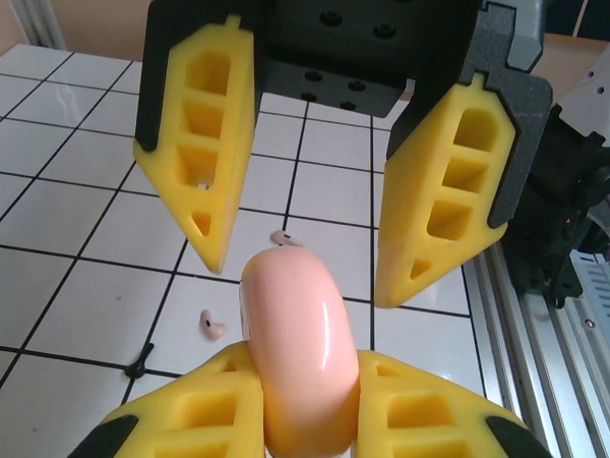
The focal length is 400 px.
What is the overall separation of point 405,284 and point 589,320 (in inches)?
15.86

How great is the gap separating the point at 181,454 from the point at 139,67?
709mm

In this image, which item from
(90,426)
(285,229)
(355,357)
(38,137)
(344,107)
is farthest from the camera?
(38,137)

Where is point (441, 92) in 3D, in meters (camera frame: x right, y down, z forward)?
(0.037, -0.037, 0.110)

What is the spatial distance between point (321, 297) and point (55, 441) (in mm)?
321

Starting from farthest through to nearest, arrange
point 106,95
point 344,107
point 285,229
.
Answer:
point 106,95
point 285,229
point 344,107

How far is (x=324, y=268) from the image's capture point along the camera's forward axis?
0.087 m

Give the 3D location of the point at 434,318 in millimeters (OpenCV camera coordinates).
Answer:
(128, 88, 397)

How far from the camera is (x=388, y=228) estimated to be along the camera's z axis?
0.125 metres

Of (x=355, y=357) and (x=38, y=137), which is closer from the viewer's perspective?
(x=355, y=357)

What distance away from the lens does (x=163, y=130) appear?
3.93 inches

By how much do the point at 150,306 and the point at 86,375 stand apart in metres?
0.076

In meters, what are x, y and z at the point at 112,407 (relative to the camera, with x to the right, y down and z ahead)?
(-0.152, 0.141, 0.313)

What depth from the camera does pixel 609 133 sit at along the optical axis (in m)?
0.349

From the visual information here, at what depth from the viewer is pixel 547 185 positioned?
409mm

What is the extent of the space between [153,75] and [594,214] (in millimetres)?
584

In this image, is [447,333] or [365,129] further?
[365,129]

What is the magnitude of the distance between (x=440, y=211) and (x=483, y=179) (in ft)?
0.045

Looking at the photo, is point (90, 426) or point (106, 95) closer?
point (90, 426)

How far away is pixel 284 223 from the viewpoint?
0.459 m

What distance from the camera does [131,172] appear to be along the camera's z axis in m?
0.488

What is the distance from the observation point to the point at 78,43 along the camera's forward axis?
712 millimetres

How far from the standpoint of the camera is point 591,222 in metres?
0.503
